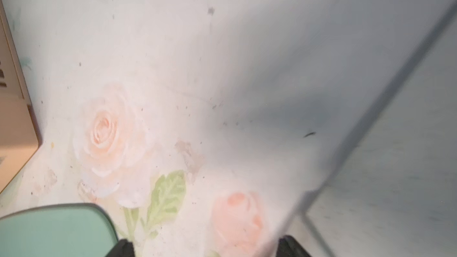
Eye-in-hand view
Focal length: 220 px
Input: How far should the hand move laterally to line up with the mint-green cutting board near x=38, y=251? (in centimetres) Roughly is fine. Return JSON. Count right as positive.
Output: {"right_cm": -20}
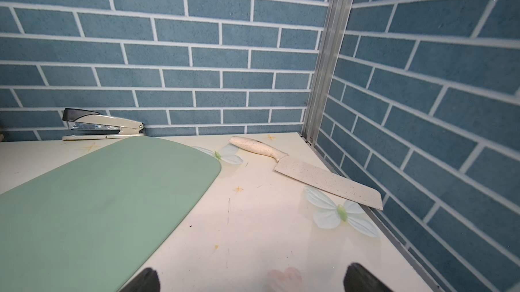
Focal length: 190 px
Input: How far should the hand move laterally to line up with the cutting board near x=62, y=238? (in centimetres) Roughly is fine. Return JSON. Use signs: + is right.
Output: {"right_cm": -22}
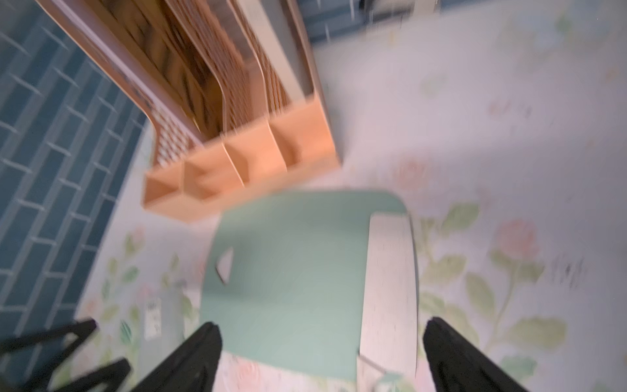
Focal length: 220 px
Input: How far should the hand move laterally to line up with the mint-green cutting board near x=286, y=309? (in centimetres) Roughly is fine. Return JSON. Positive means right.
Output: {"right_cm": -5}
